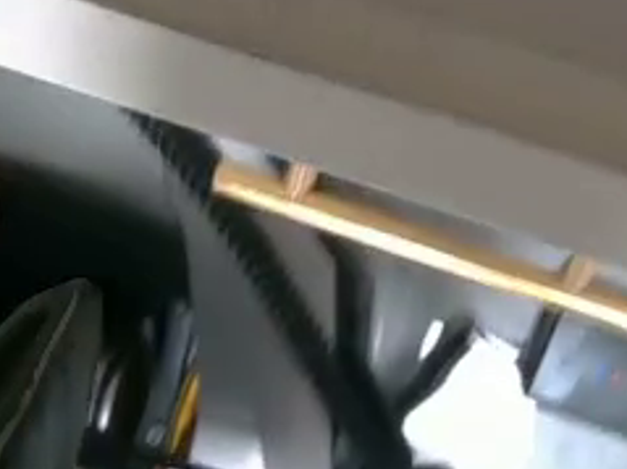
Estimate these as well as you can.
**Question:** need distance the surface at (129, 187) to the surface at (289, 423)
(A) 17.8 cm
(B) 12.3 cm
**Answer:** A

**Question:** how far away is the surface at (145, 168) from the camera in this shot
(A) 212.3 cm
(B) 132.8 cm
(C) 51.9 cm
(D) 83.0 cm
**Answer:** C

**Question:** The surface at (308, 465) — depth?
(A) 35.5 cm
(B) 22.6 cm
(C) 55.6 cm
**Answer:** C

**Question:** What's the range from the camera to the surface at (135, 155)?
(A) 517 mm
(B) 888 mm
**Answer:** A

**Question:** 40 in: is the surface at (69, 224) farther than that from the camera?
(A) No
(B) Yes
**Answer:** A

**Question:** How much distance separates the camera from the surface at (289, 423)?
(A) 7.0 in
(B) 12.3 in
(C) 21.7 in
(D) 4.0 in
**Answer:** C

